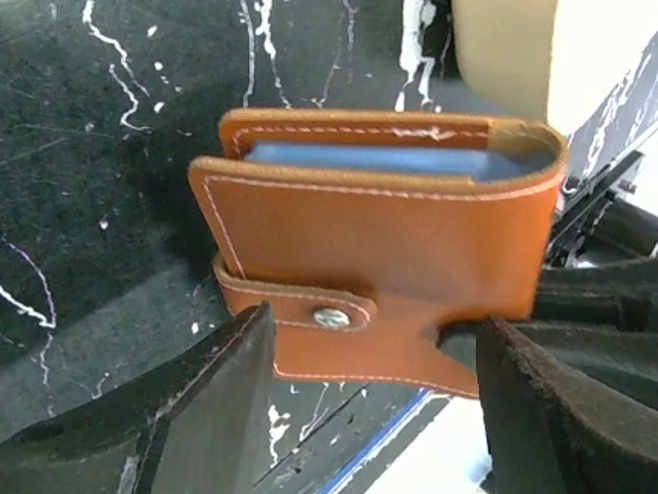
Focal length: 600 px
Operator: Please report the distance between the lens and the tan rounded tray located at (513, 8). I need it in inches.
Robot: 7 inches or so.
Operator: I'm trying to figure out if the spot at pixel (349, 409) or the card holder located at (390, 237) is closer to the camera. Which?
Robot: I'd say the card holder located at (390, 237).
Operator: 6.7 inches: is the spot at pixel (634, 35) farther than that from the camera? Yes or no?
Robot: yes
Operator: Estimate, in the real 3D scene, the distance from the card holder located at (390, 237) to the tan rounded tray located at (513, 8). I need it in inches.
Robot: Close to 3 inches.
